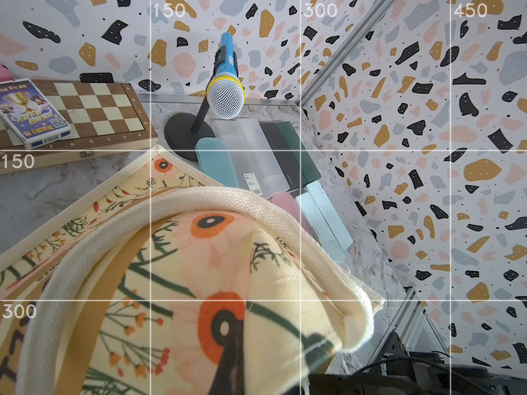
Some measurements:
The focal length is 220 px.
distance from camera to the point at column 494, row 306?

654 millimetres

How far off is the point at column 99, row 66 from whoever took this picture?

406 millimetres

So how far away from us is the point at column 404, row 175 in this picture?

721 millimetres

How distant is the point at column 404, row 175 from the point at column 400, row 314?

391 millimetres

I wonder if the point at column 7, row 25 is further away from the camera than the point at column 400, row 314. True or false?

False

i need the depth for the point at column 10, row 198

280 millimetres

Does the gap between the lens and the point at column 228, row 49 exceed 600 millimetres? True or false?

False

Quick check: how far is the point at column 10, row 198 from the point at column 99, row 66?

264 millimetres

